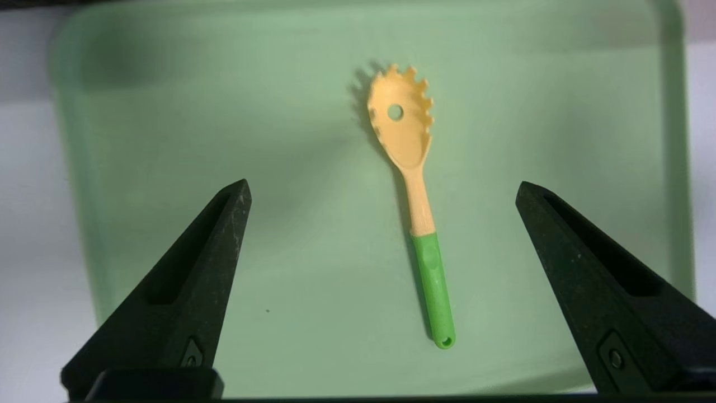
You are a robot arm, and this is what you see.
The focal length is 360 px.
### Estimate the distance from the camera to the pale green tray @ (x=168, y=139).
~20.7 centimeters.

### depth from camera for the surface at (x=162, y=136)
~20.7 centimeters.

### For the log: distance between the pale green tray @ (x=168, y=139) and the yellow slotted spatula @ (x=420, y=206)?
~15.2 centimeters.

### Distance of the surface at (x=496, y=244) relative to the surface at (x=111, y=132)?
~24.5 centimeters.

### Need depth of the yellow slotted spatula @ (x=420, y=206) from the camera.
~21.7 centimeters.

